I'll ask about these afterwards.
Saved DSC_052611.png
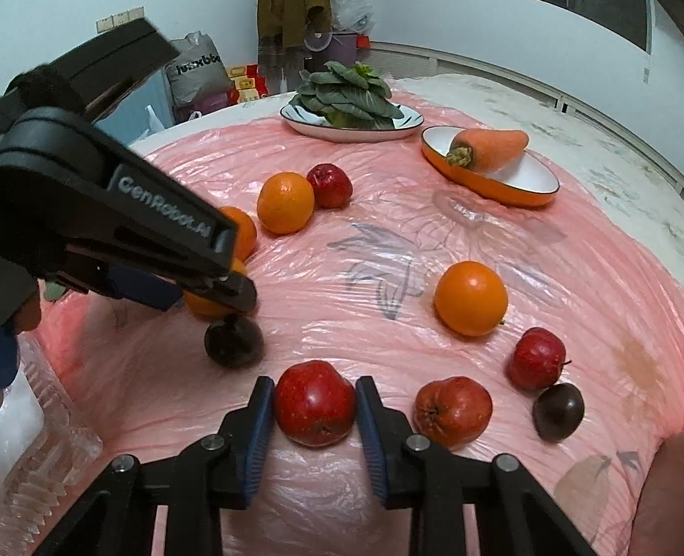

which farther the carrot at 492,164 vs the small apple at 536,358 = the carrot
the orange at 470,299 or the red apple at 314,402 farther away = the orange
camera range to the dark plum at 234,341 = 12 cm
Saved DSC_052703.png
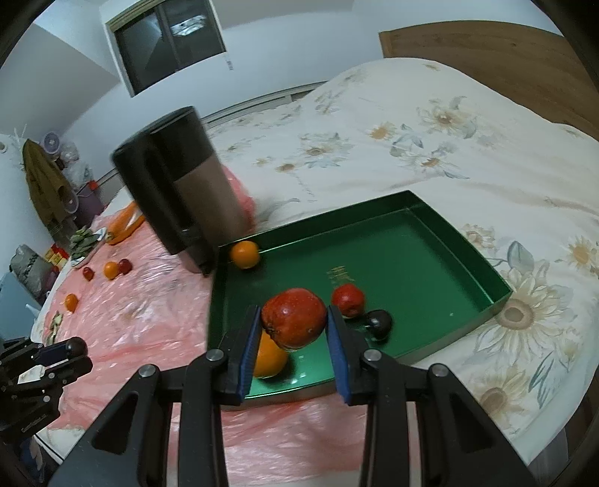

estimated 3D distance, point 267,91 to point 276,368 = 204 cm
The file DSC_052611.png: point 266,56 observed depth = 141 cm
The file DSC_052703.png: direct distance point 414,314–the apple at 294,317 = 16 cm
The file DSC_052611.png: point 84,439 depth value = 9 cm
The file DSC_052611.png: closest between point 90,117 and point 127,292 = point 90,117
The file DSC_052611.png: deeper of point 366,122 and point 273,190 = point 366,122
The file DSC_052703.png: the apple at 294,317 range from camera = 10 cm
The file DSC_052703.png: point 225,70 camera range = 141 cm
